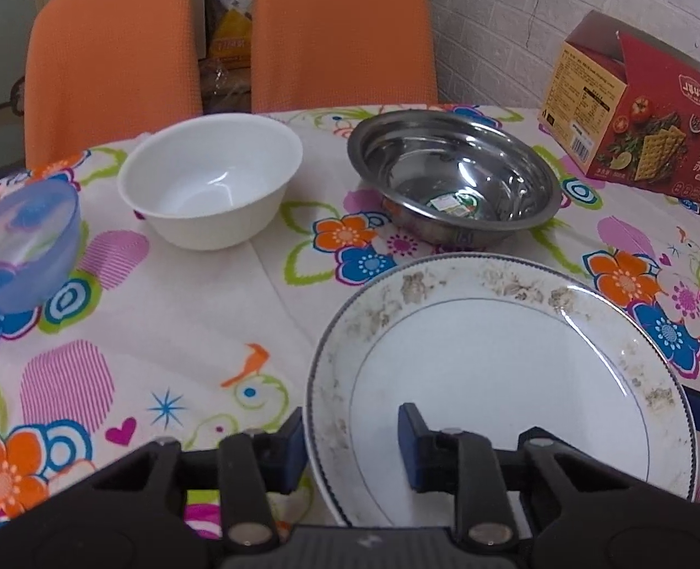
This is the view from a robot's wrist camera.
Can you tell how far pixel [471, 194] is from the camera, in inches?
11.2
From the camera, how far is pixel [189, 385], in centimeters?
18.7
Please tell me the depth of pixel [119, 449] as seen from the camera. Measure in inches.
6.3
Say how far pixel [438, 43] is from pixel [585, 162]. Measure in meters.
0.805
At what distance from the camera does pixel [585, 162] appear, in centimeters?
35.3
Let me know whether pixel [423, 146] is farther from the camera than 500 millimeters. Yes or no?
no
